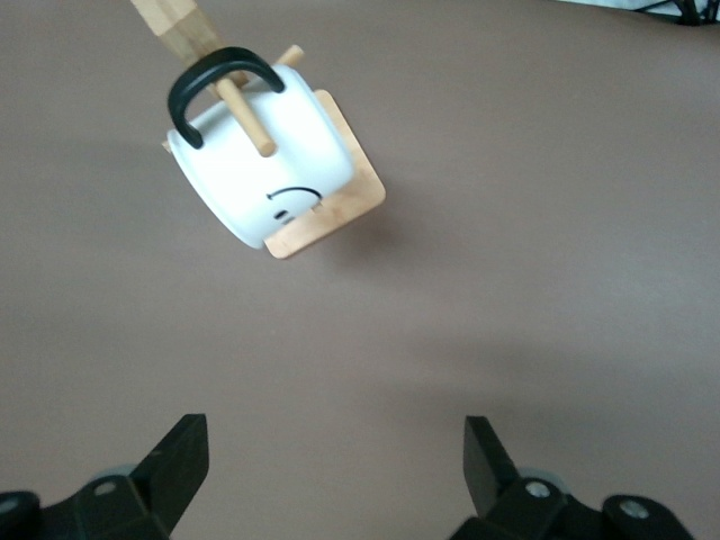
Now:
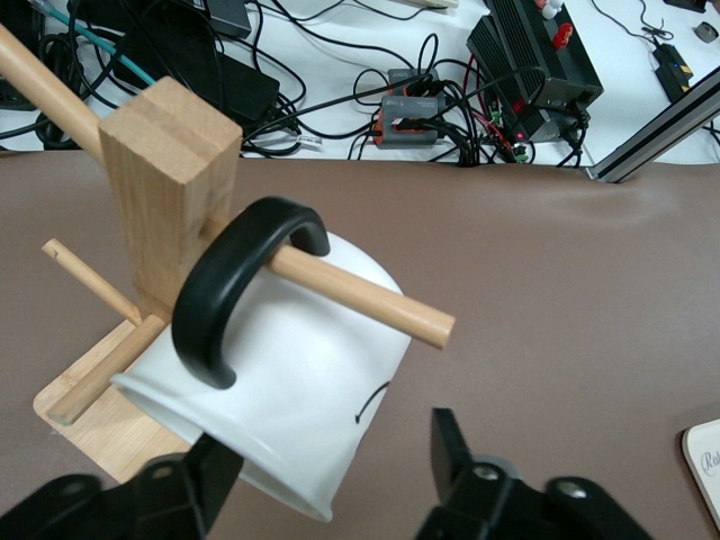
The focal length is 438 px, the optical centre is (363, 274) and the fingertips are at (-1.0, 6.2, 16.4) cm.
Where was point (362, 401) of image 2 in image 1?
[275, 188]
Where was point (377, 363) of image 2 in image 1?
[299, 173]
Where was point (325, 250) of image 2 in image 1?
[279, 91]
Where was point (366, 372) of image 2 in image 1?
[282, 172]
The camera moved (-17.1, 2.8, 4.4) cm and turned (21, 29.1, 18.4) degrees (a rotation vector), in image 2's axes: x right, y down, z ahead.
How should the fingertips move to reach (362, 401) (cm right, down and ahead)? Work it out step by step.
Same point in image 1: (275, 188)
Lens distortion: small
With the camera's turn undone = (275, 188) rotated by (-21, -29.1, -18.4) degrees = (-14, 437)
Parallax in x = -14 − 362 = -376 px
Pixels from centre = -14 − 363 = -377 px
Depth = (focal length × move right − pixels from centre × move ahead) / parallax = (438 × (-17.1) − (-377) × 4.4) / (-376) = (-7489.8 − (-1658.8)) / (-376) = -5831 / (-376) = 15.5 cm
Right of the camera = (x − centre x) × depth / focal length = (362 − 363) × 15.5 / 438 = 0.0 cm
Down from the camera = (y − centre y) × depth / focal length = (401 − 274) × 15.5 / 438 = 4.5 cm
Offset = (right, down, depth) − fingertips = (0.0, 4.5, 15.5) − (-1.0, 6.2, 16.4) = (1.0, -1.7, -0.9) cm
Is that point where the fingertips would close? maybe
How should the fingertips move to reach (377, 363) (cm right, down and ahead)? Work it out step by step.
Same point in image 1: (299, 173)
Lens distortion: small
With the camera's turn undone = (299, 173) rotated by (-21, -29.1, -18.4) degrees = (21, 407)
Parallax in x = 21 − 377 = -356 px
Pixels from centre = 21 − 363 = -342 px
Depth = (focal length × move right − pixels from centre × move ahead) / parallax = (438 × (-17.1) − (-342) × 4.4) / (-356) = (-7489.8 − (-1504.8)) / (-356) = -5985 / (-356) = 16.8 cm
Right of the camera = (x − centre x) × depth / focal length = (377 − 363) × 16.8 / 438 = 0.5 cm
Down from the camera = (y − centre y) × depth / focal length = (363 − 274) × 16.8 / 438 = 3.4 cm
Offset = (right, down, depth) − fingertips = (0.5, 3.4, 16.8) − (-1.0, 6.2, 16.4) = (1.5, -2.8, 0.4) cm
Is that point where the fingertips would close? no
